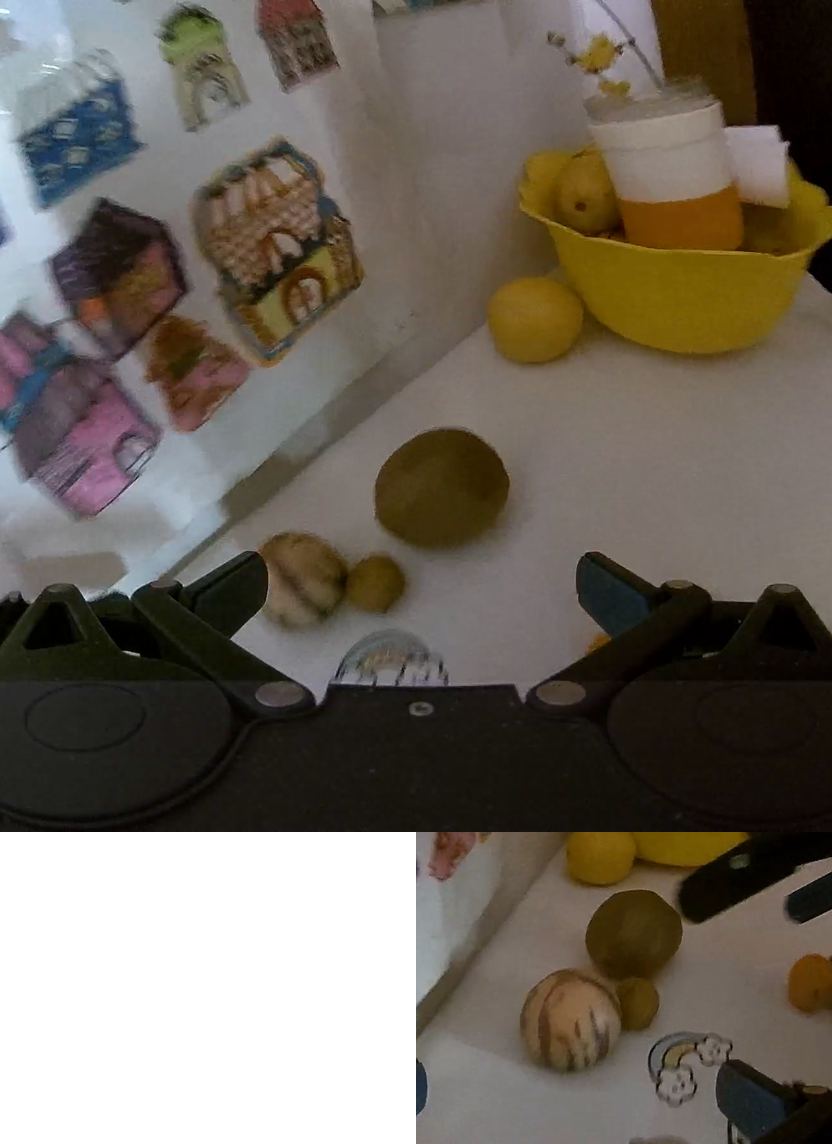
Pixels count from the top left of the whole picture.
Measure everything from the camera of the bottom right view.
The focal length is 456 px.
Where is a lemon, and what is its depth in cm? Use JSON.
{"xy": [601, 852], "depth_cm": 38.5}
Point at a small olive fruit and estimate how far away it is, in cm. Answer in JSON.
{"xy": [638, 1003], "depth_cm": 24.3}
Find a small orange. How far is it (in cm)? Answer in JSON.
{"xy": [810, 983], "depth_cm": 25.4}
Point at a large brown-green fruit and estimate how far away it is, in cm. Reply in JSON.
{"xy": [633, 934], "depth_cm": 26.9}
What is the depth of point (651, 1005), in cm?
24.7
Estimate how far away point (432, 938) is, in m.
0.22
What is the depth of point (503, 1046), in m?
0.23
